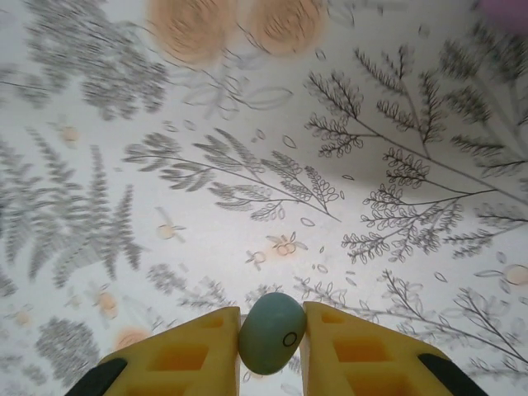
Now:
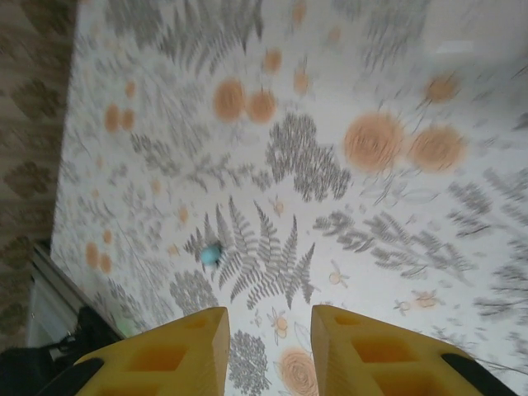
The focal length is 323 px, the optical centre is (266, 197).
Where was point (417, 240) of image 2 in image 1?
[269, 165]
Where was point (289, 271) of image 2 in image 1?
[104, 228]
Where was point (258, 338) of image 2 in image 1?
[82, 323]
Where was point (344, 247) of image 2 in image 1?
[172, 185]
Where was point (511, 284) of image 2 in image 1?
[384, 212]
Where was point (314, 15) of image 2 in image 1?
out of view
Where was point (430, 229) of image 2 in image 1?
[283, 149]
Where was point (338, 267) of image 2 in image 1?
[168, 215]
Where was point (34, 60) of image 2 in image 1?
out of view
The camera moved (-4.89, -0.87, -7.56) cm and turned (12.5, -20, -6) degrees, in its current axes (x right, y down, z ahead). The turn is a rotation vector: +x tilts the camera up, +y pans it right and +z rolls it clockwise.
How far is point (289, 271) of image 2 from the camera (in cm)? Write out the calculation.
Same point in image 1: (104, 228)
Lens distortion: small
With the camera's turn undone = (104, 228) rotated by (-12.5, 20, 6) degrees = (219, 284)
Shift in x = 219 - 289 = -70 px
Pixels from centre = 219 - 266 = -47 px
Depth = (focal length * move right - pixels from centre * move ahead) / shift = (323 * (-4.89) - (-47) * (-7.56)) / (-70) = (-1579.47 - 355.32) / (-70) = -1934.79 / (-70) = 27.6 cm
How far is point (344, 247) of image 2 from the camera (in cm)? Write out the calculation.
Same point in image 1: (172, 185)
Lens distortion: small
With the camera's turn undone = (172, 185) rotated by (-12.5, 20, 6) degrees = (285, 252)
Shift in x = 285 - 344 = -59 px
Pixels from centre = 285 - 266 = 19 px
Depth = (focal length * move right - pixels from centre * move ahead) / shift = (323 * (-4.89) - 19 * (-7.56)) / (-59) = (-1579.47 - (-143.64)) / (-59) = -1435.83 / (-59) = 24.3 cm
